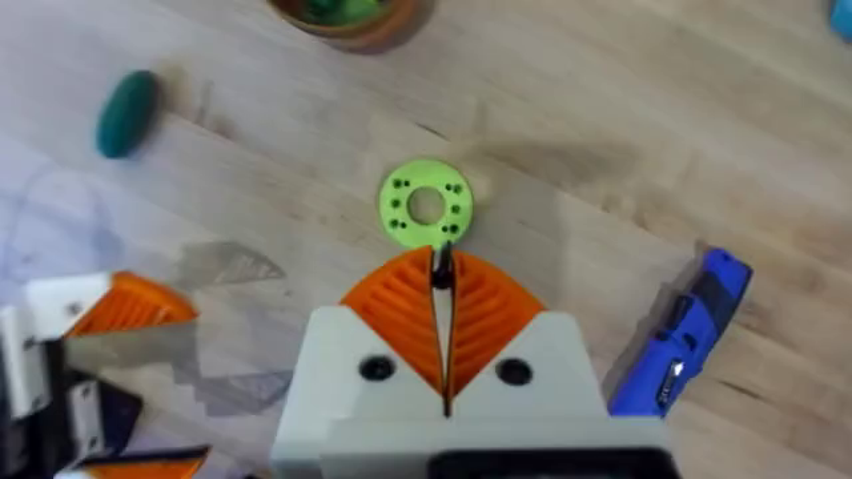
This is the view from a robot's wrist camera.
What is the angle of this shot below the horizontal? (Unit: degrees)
Approximately 80 degrees
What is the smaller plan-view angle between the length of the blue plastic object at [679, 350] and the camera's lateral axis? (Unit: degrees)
Approximately 62 degrees
